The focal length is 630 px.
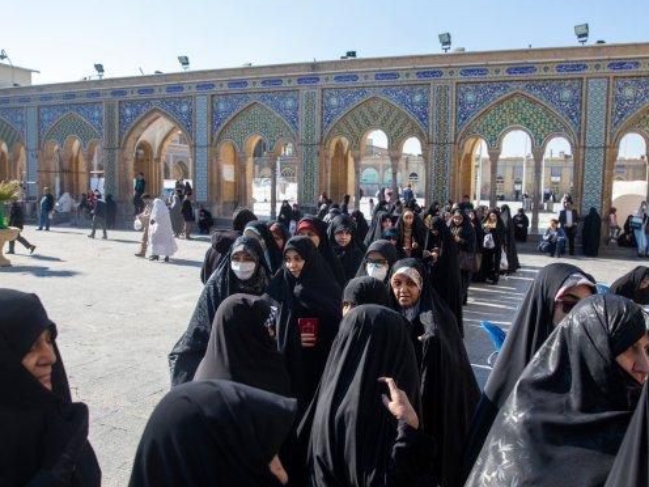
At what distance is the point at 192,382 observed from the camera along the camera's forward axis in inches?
62.5

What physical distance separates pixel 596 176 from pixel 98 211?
1173cm

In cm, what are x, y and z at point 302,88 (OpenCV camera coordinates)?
(-57, -415, 1697)

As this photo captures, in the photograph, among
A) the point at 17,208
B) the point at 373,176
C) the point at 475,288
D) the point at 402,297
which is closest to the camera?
the point at 402,297

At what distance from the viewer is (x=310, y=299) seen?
3499 millimetres

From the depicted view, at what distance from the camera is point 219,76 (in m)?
18.0

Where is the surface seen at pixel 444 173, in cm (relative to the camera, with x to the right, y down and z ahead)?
(296, -173, 1546)

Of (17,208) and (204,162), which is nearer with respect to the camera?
(17,208)

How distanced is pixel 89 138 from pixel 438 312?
19.5m

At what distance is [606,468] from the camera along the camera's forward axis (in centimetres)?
146

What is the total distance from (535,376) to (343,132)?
15400 mm

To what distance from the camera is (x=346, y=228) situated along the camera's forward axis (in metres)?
6.13

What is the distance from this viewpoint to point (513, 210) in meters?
30.2

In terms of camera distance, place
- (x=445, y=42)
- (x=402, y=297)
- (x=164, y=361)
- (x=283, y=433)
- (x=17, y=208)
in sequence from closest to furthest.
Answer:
(x=283, y=433), (x=402, y=297), (x=164, y=361), (x=17, y=208), (x=445, y=42)

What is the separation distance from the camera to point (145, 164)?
22.4 metres

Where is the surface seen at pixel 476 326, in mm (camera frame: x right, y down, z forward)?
(1631, 889, 6670)

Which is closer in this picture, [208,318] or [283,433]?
[283,433]

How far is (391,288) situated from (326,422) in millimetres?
1329

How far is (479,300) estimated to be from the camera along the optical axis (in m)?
8.26

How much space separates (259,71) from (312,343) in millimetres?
15141

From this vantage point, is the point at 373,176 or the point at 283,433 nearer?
the point at 283,433

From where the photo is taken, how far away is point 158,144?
2225cm

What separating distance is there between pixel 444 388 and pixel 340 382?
0.78 m
